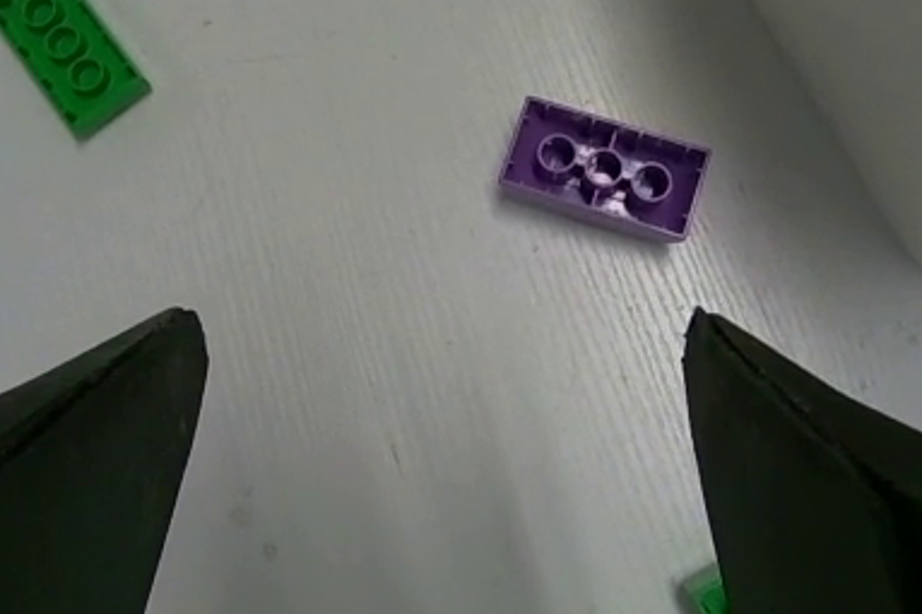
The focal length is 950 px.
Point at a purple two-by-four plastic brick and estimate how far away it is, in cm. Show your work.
Pixel: (612, 174)
Endpoints: (512, 144), (694, 199)
Apparent size = √((694 - 512)² + (199 - 144)²) = 190 px
True size ≈ 6.3 cm
Depth = focal length × true size / apparent size = 950 × 6.3 / 190 = 31.5 cm
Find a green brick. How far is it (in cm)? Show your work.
Pixel: (39, 10)
Endpoints: (29, 73), (100, 20)
Apparent size = √((100 - 29)² + (73 - 20)²) = 89 px
True size ≈ 3.2 cm
Depth = focal length × true size / apparent size = 950 × 3.2 / 89 = 34.2 cm
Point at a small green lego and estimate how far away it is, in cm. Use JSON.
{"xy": [704, 588], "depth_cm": 29.5}
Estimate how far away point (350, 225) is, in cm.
33.2
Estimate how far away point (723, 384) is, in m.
0.128
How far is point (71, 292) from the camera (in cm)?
33.3
